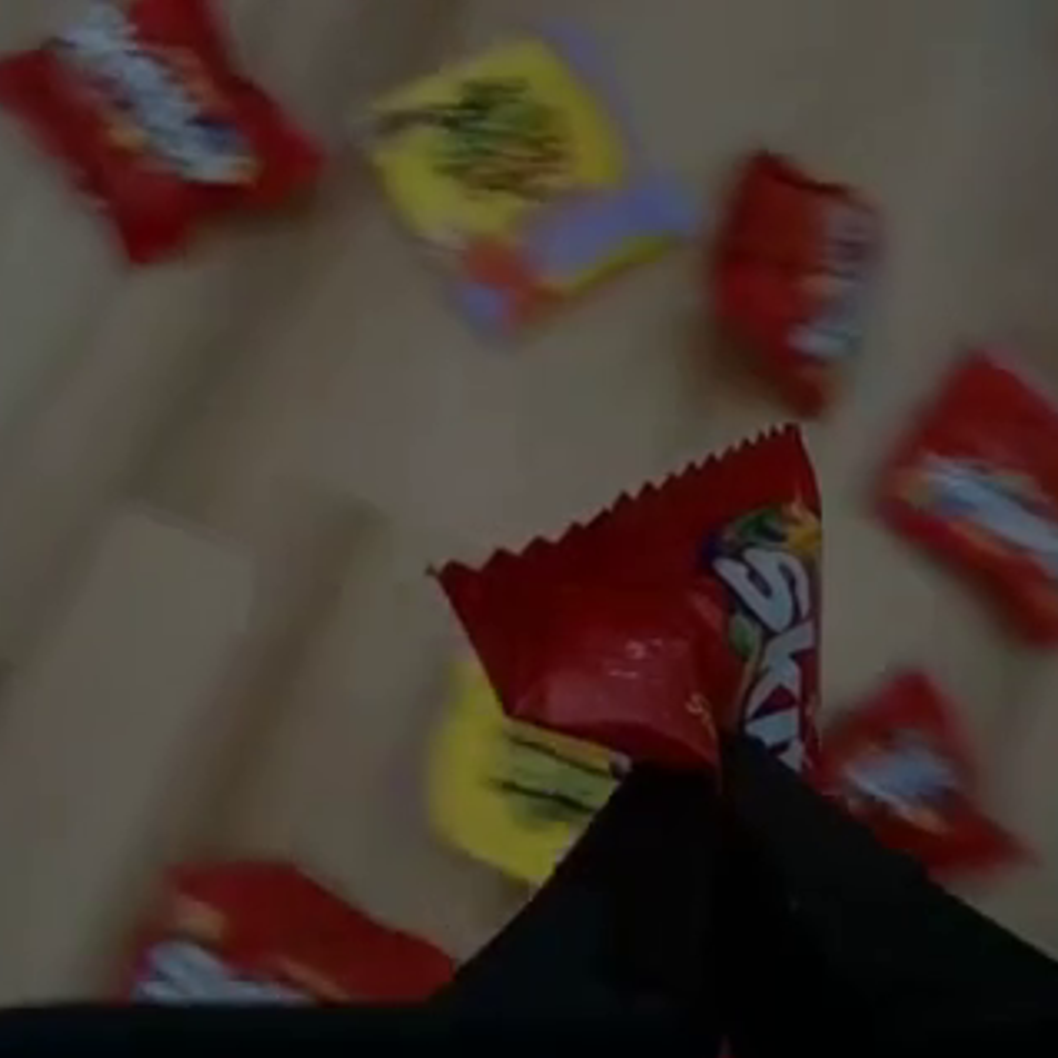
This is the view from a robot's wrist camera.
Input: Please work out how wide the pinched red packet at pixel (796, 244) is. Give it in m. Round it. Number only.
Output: 0.05
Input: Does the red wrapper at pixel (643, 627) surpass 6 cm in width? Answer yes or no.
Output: no
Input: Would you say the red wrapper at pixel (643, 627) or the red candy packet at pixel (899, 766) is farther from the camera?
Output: red candy packet
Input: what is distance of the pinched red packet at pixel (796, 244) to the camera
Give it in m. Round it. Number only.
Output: 0.32
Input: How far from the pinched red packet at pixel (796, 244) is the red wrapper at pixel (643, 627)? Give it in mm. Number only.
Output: 257
